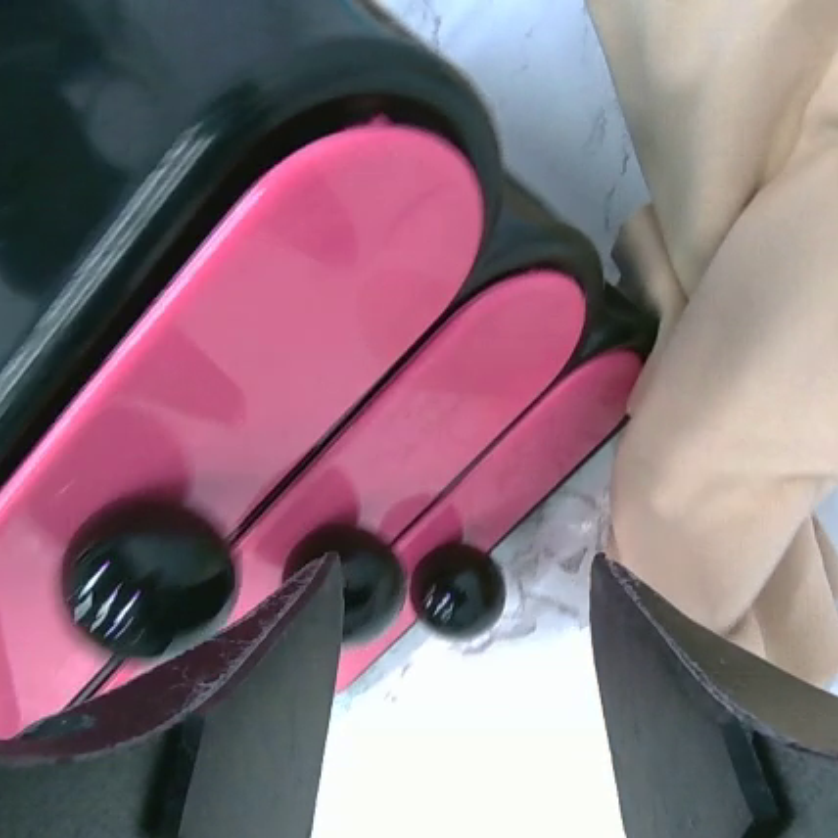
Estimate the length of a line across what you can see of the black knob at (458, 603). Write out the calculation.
Actual size ≈ 2.9 cm
Edge pixels: (458, 543), (458, 639)
Apparent size = 639 - 543 = 96 px
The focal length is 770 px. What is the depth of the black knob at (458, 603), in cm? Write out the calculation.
Depth = focal length × actual size / apparent size = 770 × 2.9 / 96 = 23.3 cm
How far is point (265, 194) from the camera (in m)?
0.107
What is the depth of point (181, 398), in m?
0.125
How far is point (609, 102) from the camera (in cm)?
28.6
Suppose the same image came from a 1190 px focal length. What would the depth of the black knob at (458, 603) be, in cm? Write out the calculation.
Depth = focal length × actual size / apparent size = 1190 × 2.9 / 96 = 35.9 cm
